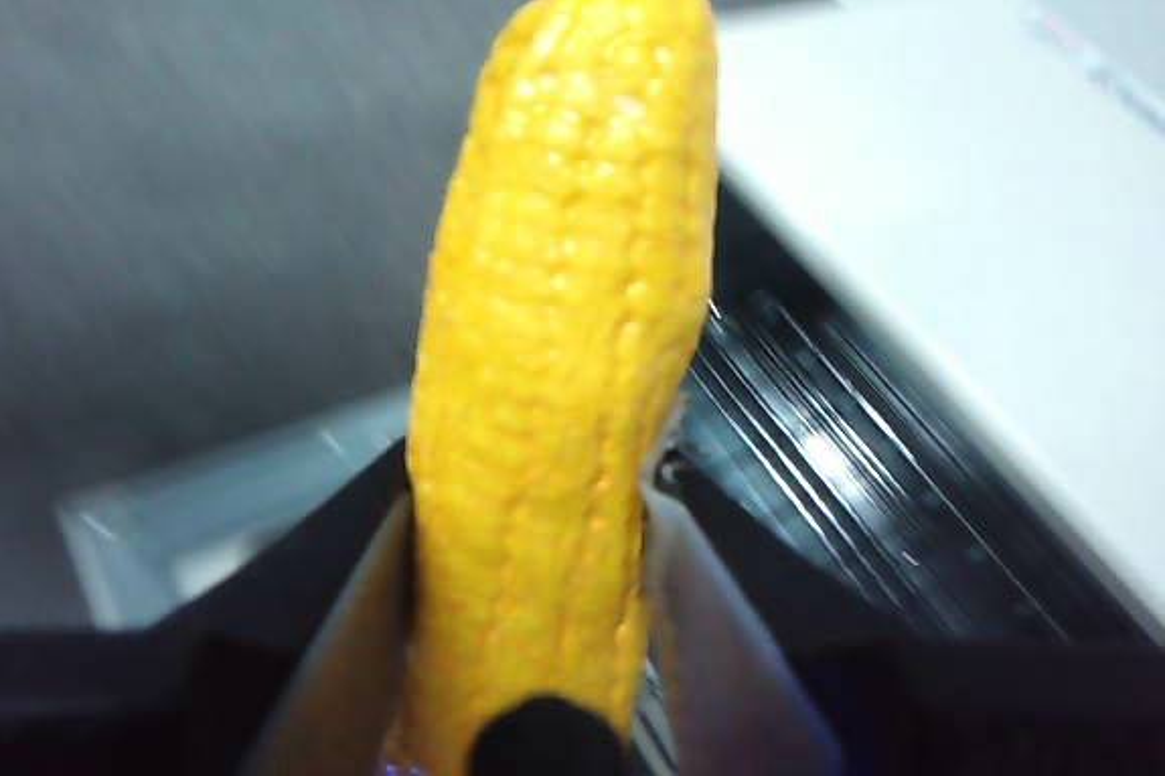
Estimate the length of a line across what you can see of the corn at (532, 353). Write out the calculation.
True size ≈ 3.2 cm
Edge pixels: (420, 339), (686, 373)
Size in the image = √((686 - 420)² + (373 - 339)²) = 268 px
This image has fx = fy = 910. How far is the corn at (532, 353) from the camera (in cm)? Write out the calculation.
Depth = focal length · true size / size in the image = 910 · 3.2 / 268 = 10.9 cm
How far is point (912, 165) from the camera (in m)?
0.261
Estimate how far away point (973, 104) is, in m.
0.296
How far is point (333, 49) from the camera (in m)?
0.536
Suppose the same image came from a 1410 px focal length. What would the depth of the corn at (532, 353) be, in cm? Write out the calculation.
Depth = focal length · true size / size in the image = 1410 · 3.2 / 268 = 16.8 cm
